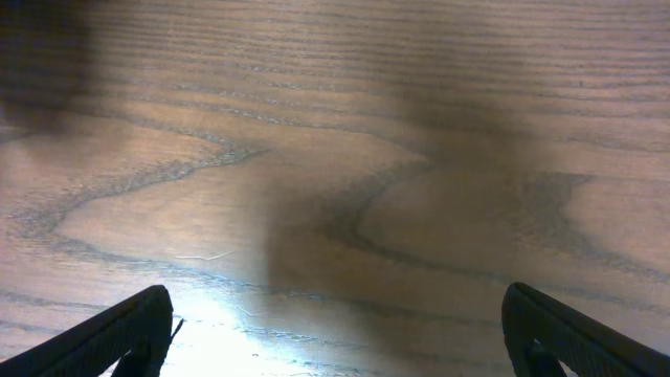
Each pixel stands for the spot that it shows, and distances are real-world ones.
> How far off is the point at [393, 73] from the point at [269, 143]?
Roughly 72 millimetres in a straight line.
> The point at [147, 120] to the point at [91, 211], how far?
Around 50 millimetres, point to point.
> the point at [573, 275] further than 320 millimetres from cam
(yes/no)
no
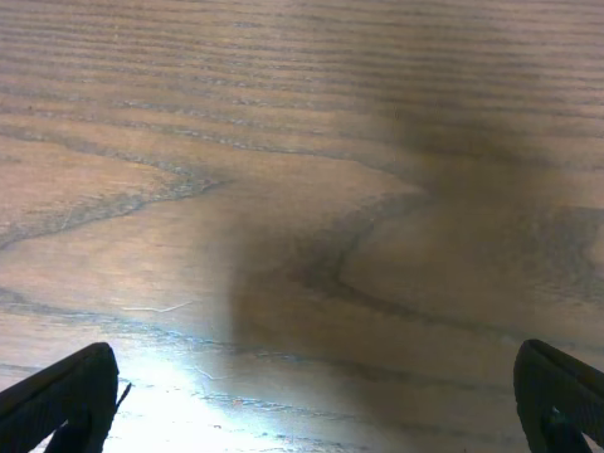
> How far off is the point at [519, 287] from the point at [131, 42]?
Roughly 190 millimetres in a straight line.
> The point at [318, 162] to the point at [134, 415], how far?
Around 118 millimetres, point to point.
> the point at [3, 370] further than 300 millimetres from cam
(yes/no)
no
